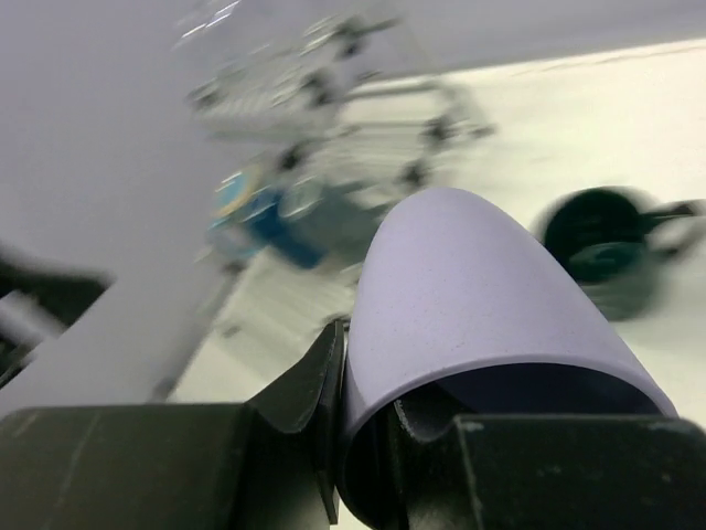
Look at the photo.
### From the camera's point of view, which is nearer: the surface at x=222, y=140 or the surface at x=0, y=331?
the surface at x=0, y=331

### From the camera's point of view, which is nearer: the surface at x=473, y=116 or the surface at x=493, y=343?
the surface at x=493, y=343

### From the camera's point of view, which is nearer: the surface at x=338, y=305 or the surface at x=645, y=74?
the surface at x=645, y=74

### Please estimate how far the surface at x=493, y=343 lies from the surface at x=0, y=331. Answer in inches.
approximately 11.0 in

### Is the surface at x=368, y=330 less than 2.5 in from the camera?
no

